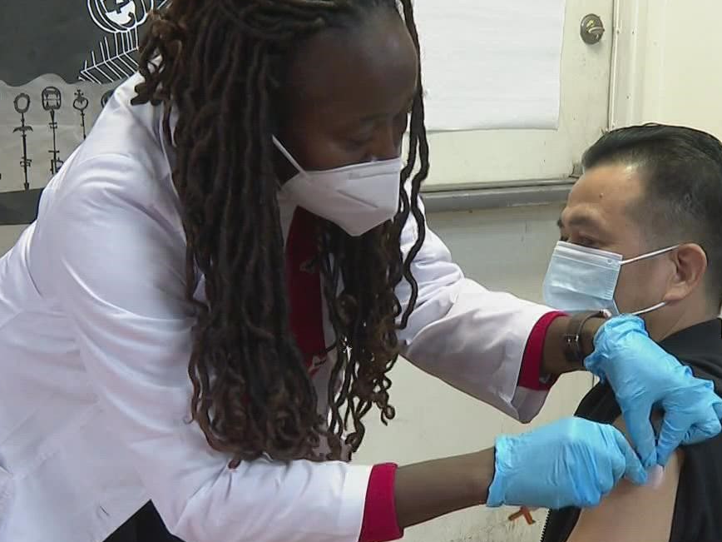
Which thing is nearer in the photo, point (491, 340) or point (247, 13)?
point (247, 13)

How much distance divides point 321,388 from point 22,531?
360 mm

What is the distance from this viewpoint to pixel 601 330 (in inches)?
48.0

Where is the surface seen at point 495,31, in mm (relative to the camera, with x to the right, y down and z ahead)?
(274, -484, 2359)

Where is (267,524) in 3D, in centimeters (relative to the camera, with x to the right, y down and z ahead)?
(-8, 23, 106)

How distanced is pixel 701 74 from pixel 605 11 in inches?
10.2

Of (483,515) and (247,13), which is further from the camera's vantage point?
(483,515)

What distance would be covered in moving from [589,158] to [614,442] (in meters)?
0.56

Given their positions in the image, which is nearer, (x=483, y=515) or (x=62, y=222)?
(x=62, y=222)

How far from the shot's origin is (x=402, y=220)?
1358 mm

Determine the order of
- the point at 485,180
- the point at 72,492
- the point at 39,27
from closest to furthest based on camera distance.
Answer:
the point at 72,492
the point at 39,27
the point at 485,180

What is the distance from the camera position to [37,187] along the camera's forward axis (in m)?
1.91

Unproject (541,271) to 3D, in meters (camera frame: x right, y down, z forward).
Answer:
(0.40, 0.00, 2.56)

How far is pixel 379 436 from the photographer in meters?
2.39

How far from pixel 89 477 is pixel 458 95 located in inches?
52.3

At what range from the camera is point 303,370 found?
3.89 ft

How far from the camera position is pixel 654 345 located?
1162 mm

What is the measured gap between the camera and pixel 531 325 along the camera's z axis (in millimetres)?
1393

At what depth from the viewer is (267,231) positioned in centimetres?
112

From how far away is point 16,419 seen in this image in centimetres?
131

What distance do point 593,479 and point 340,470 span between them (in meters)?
0.24

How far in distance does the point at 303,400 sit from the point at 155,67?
36 cm

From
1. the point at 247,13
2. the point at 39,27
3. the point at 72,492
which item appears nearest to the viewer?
the point at 247,13
